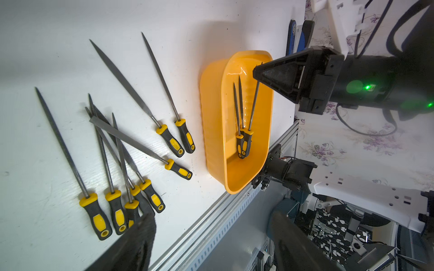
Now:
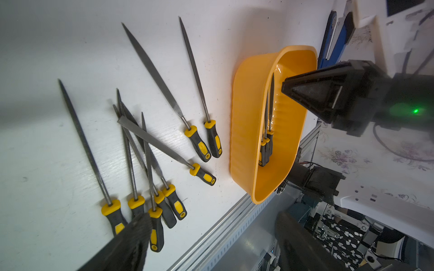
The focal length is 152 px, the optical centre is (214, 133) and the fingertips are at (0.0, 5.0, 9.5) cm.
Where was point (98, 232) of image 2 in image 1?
[78, 224]
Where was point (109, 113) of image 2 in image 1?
[82, 114]
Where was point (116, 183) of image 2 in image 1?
[92, 177]
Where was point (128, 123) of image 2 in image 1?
[100, 122]
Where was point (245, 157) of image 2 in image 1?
[215, 150]
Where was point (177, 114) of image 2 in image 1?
[147, 114]
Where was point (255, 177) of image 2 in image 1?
[225, 168]
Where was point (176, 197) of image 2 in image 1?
[152, 190]
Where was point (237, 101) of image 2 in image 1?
[204, 101]
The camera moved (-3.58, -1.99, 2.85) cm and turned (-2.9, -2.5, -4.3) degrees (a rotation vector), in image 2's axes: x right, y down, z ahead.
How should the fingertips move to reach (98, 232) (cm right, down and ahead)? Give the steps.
Match in image 1: (78, 224)
Lens distortion: small
Without the rotation = (78, 224) rotated by (2.9, 2.5, 4.3) degrees = (87, 201)
Shift in y = 201 - 232 = -31 px
Pixels from centre = 201 - 133 = 68 px
Depth = (focal length × move down - pixels from centre × move ahead) / shift = (152 × (-1.99) - 68 × 2.85) / (-31) = (-302.48 - 193.8) / (-31) = -496.28 / (-31) = 16.0 cm
Right of the camera ≈ -12.2 cm
Down from the camera ≈ 9.8 cm
From the fingertips = (right, down, depth) - fingertips = (-12.2, 9.8, 16.0) - (0.0, 5.0, 9.5) = (-12.2, 4.8, 6.5) cm
Would the fingertips close on that exact spot? no
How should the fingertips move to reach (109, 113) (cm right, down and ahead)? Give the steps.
Match in image 1: (82, 114)
Lens distortion: small
Without the rotation = (82, 114) rotated by (2.9, 2.5, 4.3) degrees = (94, 98)
Shift in x = 94 - 109 = -15 px
Pixels from centre = 94 - 214 = -120 px
Depth = (focal length × move right - pixels from centre × move ahead) / shift = (152 × (-3.58) - (-120) × 2.85) / (-15) = (-544.16 - (-342)) / (-15) = -202.16 / (-15) = 13.5 cm
Right of the camera = (x - centre x) × depth / focal length = (109 - 214) × 13.5 / 152 = -9.3 cm
Down from the camera = (y - centre y) × depth / focal length = (113 - 133) × 13.5 / 152 = -1.8 cm
From the fingertips = (right, down, depth) - fingertips = (-9.3, -1.8, 13.5) - (0.0, 5.0, 9.5) = (-9.3, -6.8, 4.0) cm
Would the fingertips close on that exact spot? no
